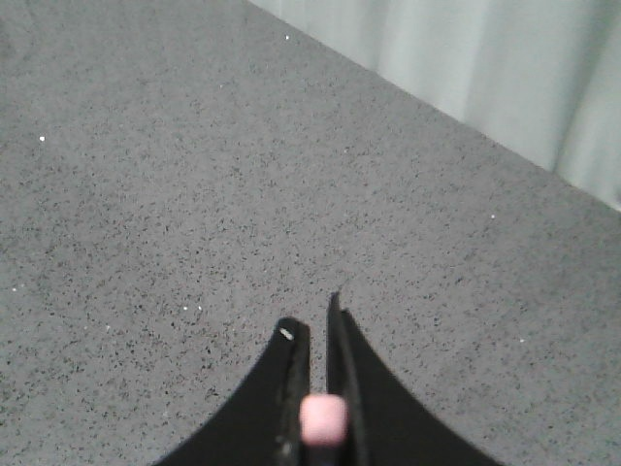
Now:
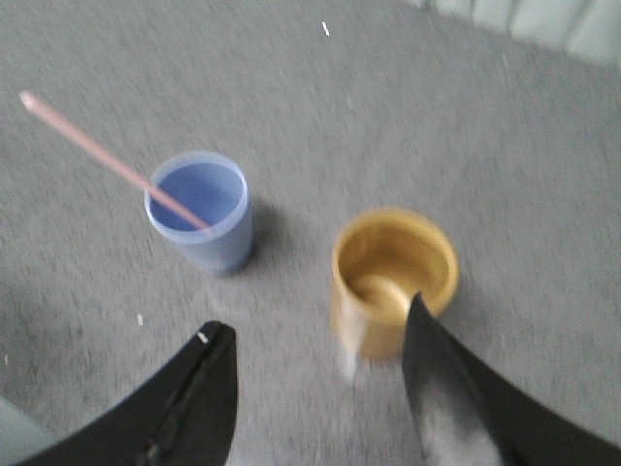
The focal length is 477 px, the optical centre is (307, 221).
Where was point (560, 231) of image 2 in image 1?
out of view
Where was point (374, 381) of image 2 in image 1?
out of view
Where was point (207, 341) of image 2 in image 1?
on the gripper
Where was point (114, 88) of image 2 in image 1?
[208, 234]
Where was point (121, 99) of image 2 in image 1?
[213, 251]
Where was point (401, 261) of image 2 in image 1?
out of view
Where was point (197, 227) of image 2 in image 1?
out of view
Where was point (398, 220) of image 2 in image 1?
out of view
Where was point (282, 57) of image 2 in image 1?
[433, 248]
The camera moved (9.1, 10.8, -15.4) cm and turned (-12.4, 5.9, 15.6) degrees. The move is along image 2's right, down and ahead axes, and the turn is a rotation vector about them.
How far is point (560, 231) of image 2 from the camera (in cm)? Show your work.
Same point in image 1: out of view, so can't triangulate
Estimated depth ~ 46.8 cm
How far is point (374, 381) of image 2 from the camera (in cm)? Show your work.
Same point in image 1: out of view, so can't triangulate
Estimated depth ~ 40.3 cm
